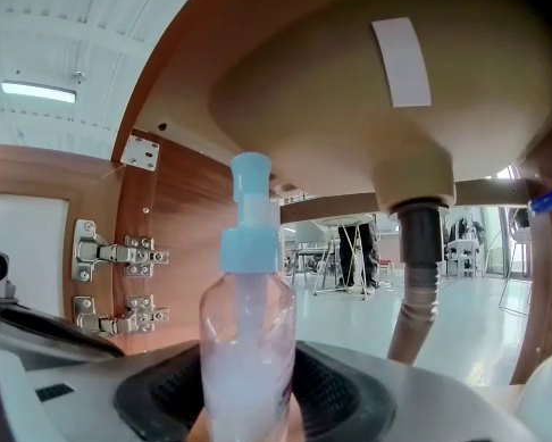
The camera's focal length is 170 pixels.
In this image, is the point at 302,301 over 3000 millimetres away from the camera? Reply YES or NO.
NO

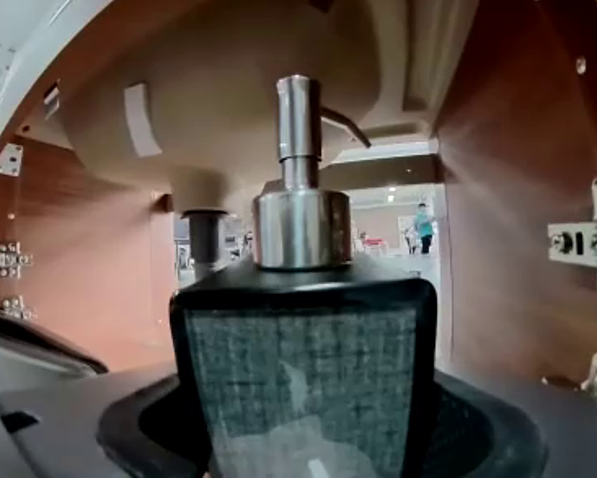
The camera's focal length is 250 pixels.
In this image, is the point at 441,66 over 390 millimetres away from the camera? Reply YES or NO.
NO

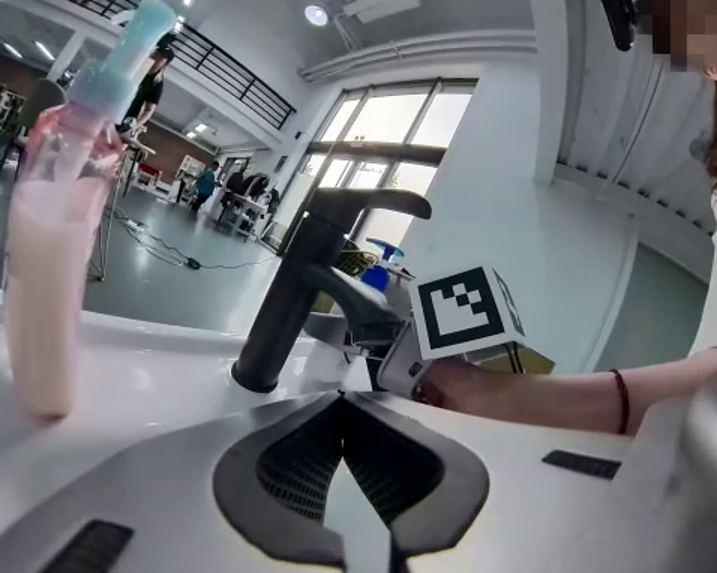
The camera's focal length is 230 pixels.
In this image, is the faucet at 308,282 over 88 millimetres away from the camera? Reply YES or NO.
YES

